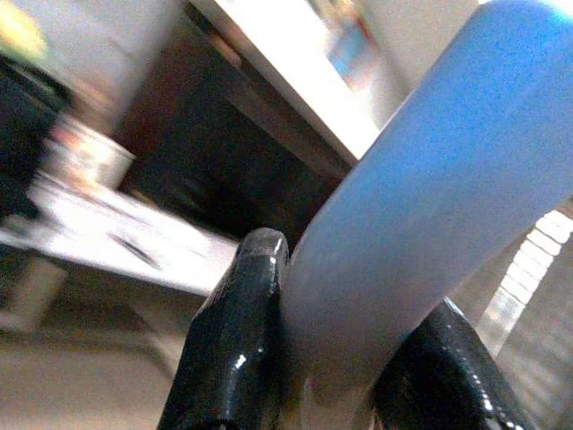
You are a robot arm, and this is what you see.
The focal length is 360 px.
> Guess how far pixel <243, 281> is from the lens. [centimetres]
approximately 6.6 centimetres
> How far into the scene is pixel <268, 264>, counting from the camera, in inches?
approximately 2.8 inches
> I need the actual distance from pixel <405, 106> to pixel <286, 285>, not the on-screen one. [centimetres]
approximately 4.0 centimetres
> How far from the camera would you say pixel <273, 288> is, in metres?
approximately 0.065 metres
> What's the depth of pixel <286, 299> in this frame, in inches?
approximately 2.5 inches
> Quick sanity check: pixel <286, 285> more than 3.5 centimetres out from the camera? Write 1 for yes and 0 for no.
1
